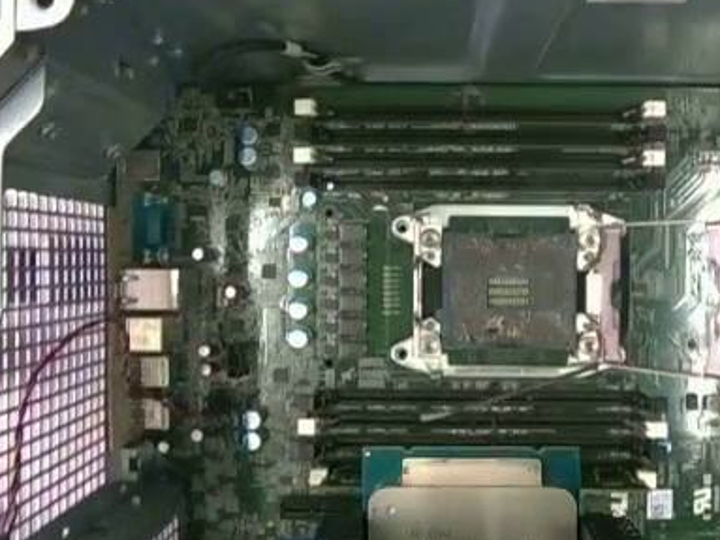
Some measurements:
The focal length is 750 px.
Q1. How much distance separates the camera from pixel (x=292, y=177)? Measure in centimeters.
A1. 33.5

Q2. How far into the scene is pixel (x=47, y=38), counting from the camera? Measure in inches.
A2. 7.9

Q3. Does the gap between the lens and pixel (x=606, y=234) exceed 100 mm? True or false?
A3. True

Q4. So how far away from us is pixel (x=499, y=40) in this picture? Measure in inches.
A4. 10.1

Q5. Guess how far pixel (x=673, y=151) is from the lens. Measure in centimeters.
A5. 31.8

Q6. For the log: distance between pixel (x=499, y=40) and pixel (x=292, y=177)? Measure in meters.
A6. 0.118

